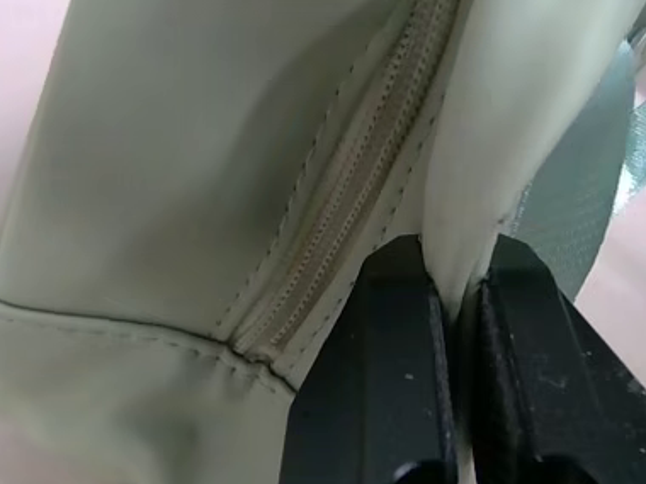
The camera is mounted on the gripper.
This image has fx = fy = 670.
Of the spot at [72, 369] and the spot at [410, 102], the one farther from the camera is the spot at [72, 369].
The depth of the spot at [570, 109] is 7.4 cm.
The photo places the spot at [221, 143] at a depth of 9.5 cm.
Relative to the camera, the spot at [342, 340] sits at a depth of 6.8 cm.
